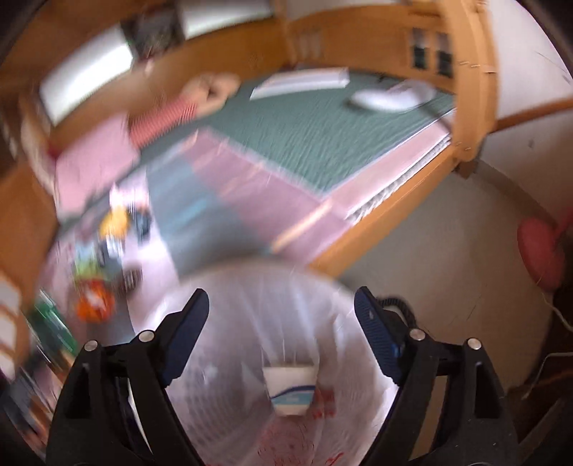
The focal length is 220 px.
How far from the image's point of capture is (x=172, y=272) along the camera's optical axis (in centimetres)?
36.1

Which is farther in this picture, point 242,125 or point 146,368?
point 242,125

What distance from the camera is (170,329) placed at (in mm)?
79

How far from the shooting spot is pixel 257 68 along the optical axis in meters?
1.345

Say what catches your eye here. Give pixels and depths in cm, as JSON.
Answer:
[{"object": "bin", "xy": [250, 286], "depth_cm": 24.6}, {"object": "bed", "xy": [322, 143], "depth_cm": 52.3}, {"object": "paper cup", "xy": [292, 388], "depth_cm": 23.2}]

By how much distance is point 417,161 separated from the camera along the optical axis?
0.429 metres

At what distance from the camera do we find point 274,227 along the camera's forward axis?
0.375 meters

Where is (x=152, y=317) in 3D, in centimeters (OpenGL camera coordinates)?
(-15.9, -10.2, -21.7)

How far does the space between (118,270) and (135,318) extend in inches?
6.22

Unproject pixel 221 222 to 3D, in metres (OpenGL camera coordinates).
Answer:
(-0.120, 0.019, -0.410)

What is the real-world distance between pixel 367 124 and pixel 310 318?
553 mm

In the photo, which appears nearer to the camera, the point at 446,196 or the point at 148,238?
the point at 148,238

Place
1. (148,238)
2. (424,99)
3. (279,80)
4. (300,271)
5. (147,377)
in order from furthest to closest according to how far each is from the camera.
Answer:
(279,80) → (424,99) → (148,238) → (300,271) → (147,377)

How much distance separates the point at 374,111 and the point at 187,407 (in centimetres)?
86.6

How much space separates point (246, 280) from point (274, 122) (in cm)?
60.5

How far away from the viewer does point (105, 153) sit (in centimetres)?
76.6

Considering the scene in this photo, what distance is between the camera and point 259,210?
40.8 centimetres

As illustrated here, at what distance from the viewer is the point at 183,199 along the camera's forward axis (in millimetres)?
497
